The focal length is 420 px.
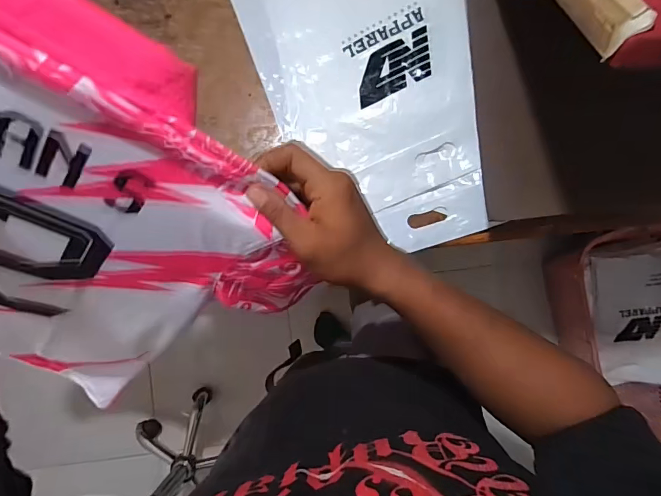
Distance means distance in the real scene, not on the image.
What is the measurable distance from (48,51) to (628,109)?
74.8 centimetres

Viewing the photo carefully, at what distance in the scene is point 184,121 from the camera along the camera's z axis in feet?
0.980

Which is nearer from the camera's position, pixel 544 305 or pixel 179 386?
pixel 544 305

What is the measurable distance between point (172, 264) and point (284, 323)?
1106mm

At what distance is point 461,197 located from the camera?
679mm

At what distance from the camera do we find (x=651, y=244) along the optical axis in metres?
1.255

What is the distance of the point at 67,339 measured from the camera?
555mm

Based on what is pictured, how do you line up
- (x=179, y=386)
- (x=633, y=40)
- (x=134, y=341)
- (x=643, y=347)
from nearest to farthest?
(x=633, y=40)
(x=134, y=341)
(x=643, y=347)
(x=179, y=386)

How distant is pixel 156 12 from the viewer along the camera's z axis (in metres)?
0.730

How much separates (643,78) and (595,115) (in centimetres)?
9.6

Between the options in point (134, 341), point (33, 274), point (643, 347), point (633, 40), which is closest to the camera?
point (633, 40)

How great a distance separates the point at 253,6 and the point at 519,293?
118.9cm

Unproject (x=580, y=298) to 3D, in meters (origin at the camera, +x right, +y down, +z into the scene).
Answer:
(0.707, 0.142, 1.138)

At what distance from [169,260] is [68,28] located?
0.669 ft

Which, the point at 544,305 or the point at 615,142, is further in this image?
the point at 544,305

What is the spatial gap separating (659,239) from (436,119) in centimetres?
105.0

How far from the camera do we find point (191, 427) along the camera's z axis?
4.387 ft

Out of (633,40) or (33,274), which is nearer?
(633,40)

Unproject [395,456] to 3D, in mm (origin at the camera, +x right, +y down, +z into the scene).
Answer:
(45, 141, 281)

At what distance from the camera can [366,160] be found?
69.4 centimetres

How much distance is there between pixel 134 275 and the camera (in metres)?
0.427

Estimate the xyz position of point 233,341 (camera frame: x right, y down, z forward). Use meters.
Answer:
(-0.348, 0.338, 1.534)

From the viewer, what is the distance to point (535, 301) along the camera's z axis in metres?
1.383
